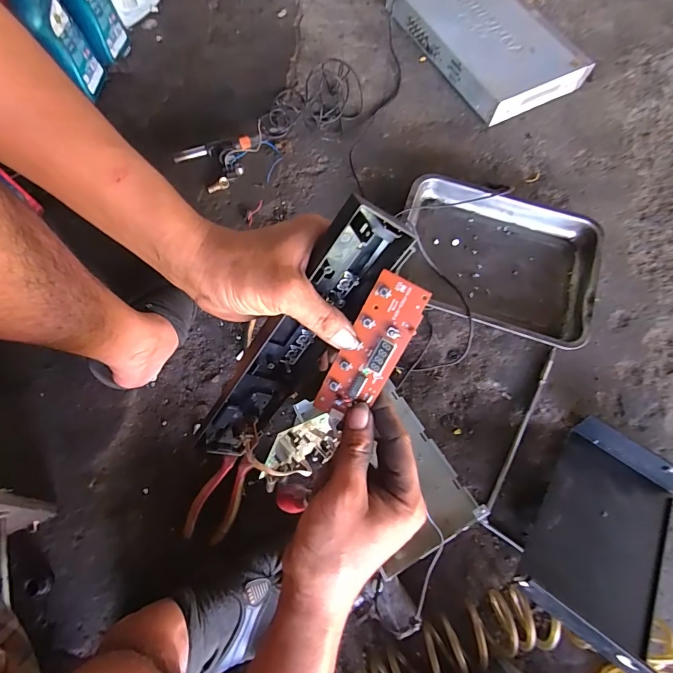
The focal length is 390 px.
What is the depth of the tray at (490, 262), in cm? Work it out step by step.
Edge pixels: (407, 220), (599, 276)
Real size ~ 36.3 cm
Apparent size = sqrt((599 - 407)**2 + (276 - 220)**2) = 200 px
Depth = focal length * real size / apparent size = 390 * 36.3 / 200 = 70.8 cm
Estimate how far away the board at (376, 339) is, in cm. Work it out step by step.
Edge pixels: (408, 281), (339, 411)
Real size ~ 11.1 cm
Apparent size = sqrt((408 - 339)**2 + (411 - 281)**2) = 147 px
Depth = focal length * real size / apparent size = 390 * 11.1 / 147 = 29.4 cm
